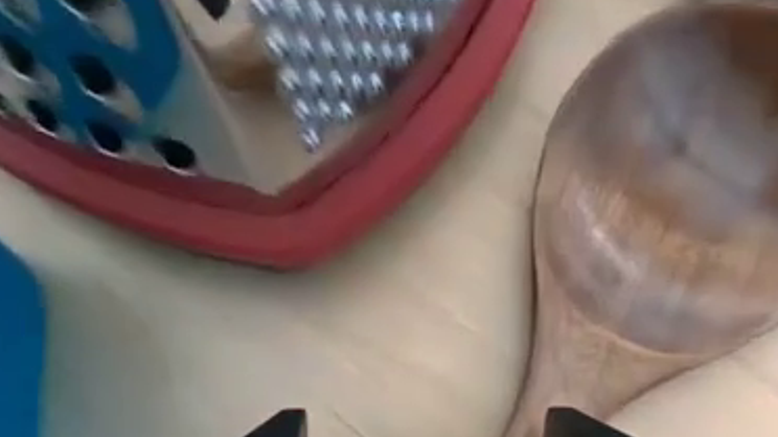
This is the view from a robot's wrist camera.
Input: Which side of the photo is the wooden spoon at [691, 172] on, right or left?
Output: right
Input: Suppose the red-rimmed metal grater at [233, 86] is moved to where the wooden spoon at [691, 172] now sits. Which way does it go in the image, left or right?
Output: right
